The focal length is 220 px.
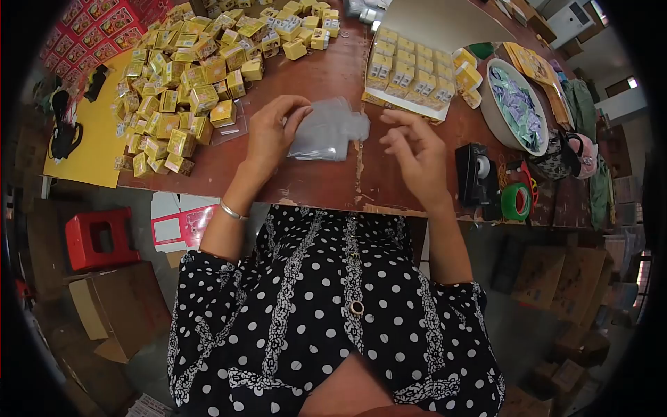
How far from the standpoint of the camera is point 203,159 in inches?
15.87

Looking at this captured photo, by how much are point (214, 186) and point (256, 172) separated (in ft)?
0.576

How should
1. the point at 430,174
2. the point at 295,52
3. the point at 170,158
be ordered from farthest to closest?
the point at 295,52 → the point at 170,158 → the point at 430,174

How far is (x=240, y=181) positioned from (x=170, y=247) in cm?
78.9

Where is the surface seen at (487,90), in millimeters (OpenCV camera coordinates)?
(420, -297, 412)

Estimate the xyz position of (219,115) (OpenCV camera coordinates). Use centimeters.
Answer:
(-23.6, -17.8, 38.1)

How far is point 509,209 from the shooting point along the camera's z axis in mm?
445

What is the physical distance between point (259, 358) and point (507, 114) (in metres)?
0.747

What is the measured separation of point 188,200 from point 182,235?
15.9cm

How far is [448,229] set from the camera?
29.2 centimetres

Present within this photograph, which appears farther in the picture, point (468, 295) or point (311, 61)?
point (311, 61)

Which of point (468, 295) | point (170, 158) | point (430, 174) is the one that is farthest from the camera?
point (170, 158)

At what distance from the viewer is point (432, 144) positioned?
24.4 cm

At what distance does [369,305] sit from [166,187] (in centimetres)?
48.0

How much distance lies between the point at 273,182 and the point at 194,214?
59.6 centimetres

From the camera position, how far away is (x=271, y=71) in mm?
439

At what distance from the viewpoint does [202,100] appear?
335 millimetres

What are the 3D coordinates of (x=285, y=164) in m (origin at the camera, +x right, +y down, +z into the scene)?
(-0.094, -0.073, 0.424)

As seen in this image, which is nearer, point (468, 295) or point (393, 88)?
point (468, 295)

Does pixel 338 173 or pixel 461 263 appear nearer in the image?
pixel 461 263

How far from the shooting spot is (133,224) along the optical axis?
0.849 metres

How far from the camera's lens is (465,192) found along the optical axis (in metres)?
0.437

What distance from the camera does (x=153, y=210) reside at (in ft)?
2.510
